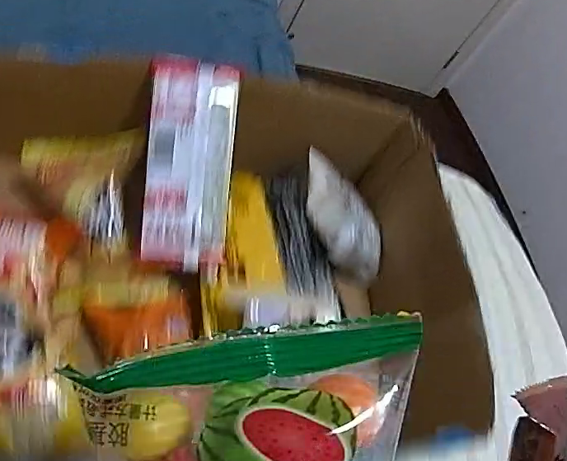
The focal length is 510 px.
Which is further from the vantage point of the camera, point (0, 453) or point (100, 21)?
point (100, 21)

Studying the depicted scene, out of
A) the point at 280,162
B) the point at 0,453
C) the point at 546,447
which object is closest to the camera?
the point at 546,447

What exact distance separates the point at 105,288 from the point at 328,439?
26.5cm

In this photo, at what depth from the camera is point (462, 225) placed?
1.683 feet

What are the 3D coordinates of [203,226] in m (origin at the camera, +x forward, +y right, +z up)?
(0.336, -0.053, 0.003)

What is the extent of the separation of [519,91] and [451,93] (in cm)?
43.9

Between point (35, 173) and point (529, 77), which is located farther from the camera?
point (529, 77)

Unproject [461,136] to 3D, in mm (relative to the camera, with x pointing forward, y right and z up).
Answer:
(2310, 847, 479)

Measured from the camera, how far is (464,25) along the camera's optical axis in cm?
203.8

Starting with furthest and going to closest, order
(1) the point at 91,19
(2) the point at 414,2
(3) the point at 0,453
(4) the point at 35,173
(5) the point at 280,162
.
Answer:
1. (2) the point at 414,2
2. (1) the point at 91,19
3. (5) the point at 280,162
4. (4) the point at 35,173
5. (3) the point at 0,453

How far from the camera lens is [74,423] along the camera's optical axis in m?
0.263

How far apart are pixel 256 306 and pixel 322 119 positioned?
0.156 m

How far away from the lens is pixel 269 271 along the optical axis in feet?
1.134

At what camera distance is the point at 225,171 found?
0.340 metres

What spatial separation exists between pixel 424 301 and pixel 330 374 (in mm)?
271

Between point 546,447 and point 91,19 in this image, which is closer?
point 546,447

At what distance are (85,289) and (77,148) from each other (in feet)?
0.338

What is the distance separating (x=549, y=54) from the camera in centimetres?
179.7

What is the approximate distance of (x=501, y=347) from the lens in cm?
43.8

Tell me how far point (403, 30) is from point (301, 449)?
7.265 ft

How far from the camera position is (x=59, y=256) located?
30.6 cm

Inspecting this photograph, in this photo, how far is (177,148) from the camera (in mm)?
328

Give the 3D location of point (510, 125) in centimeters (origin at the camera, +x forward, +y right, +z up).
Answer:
(203.2, 97.8, 49.6)
